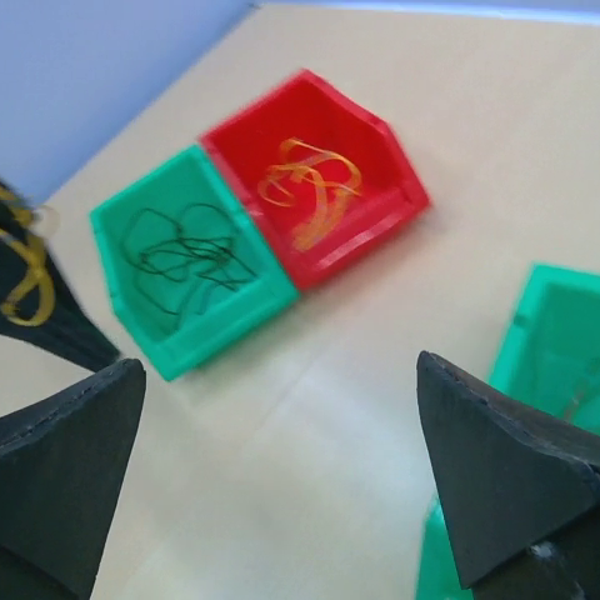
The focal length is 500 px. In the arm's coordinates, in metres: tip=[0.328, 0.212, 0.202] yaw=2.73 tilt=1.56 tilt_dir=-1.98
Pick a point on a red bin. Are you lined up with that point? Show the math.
Red bin: at (381, 163)
Going straight down, the gripper lands at: (406, 523)
Error right in the image ~ 0.030 m (measured in the arm's xy plane; from this camera angle, the point appears left of the landing spot)
Error up in the image ~ 0.244 m
Image right, in the arm's axes = (cos(yaw), sin(yaw)) = (cos(2.73), sin(2.73)) = (-0.916, 0.400)
Image up, in the arm's axes = (-sin(yaw), cos(yaw)) = (-0.400, -0.916)
Move = error right * image right + error up * image up = 0.030 * (-0.916, 0.400) + 0.244 * (-0.400, -0.916) = (-0.125, -0.212) m
New position = tip + move = (0.328, 0.212) + (-0.125, -0.212) = (0.203, 0.000) m
Distance to move = sqrt((-0.125)**2 + (-0.212)**2) = 0.246 m
Lined up (within 0.02 m)? 0.246 >= 0.02, so no
